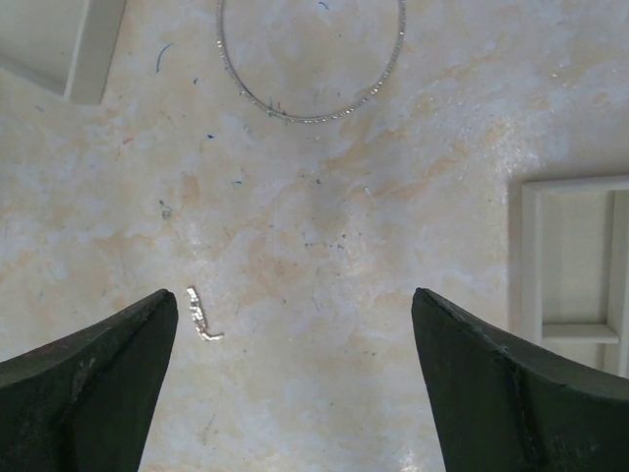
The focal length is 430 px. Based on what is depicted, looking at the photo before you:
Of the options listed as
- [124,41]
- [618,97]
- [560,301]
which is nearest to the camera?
[618,97]

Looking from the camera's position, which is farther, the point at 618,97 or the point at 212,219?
the point at 212,219

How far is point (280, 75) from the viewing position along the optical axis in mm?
255

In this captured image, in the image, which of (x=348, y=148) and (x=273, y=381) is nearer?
(x=348, y=148)

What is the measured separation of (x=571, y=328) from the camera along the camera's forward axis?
0.244 meters

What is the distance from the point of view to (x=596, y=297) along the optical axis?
0.241m

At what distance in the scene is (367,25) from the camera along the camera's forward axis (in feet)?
0.783

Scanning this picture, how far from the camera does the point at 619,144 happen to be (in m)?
0.225

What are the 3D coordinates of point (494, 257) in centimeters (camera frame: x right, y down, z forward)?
(10.6, 1.3, 25.2)

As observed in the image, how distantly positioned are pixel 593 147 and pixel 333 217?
147 mm

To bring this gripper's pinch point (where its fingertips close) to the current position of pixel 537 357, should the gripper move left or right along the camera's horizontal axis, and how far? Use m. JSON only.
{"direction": "right", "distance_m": 0.054}

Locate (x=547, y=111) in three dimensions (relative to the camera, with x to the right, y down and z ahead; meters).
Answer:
(0.125, -0.067, 0.229)

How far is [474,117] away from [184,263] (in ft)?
0.685

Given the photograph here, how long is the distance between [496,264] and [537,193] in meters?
0.052

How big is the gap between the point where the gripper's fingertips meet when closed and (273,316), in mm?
149

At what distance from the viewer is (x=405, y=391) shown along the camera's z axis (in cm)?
28.4

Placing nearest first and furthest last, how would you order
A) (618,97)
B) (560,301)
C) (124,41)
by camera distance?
(618,97) < (560,301) < (124,41)

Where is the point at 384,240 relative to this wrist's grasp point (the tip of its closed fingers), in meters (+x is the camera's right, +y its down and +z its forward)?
(0.051, -0.019, 0.115)

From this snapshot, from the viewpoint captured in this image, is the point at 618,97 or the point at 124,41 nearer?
the point at 618,97

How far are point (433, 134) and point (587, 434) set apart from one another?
20.5cm

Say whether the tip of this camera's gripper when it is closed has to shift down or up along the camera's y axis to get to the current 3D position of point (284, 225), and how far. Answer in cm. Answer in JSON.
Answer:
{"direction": "up", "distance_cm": 2.8}

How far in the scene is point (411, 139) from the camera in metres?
0.247

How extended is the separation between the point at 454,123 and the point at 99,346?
0.702 feet

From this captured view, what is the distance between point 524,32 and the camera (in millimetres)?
223

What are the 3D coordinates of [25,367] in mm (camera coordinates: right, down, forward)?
(-55, 25, 78)

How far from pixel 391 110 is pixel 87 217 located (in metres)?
0.227

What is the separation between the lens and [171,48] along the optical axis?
10.45 inches
